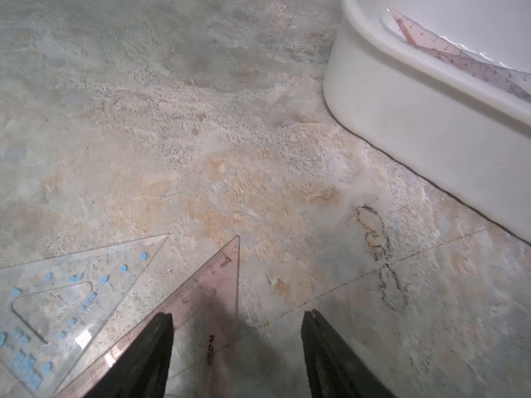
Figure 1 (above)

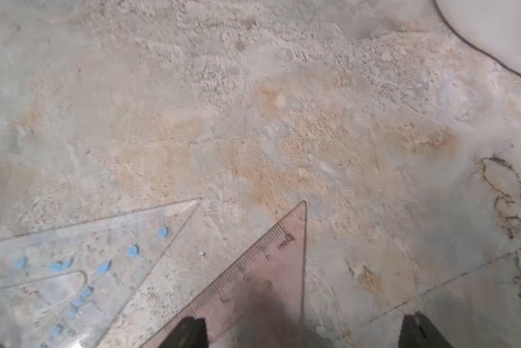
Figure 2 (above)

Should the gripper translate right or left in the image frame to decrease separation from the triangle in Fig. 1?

left

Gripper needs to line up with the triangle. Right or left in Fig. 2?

left

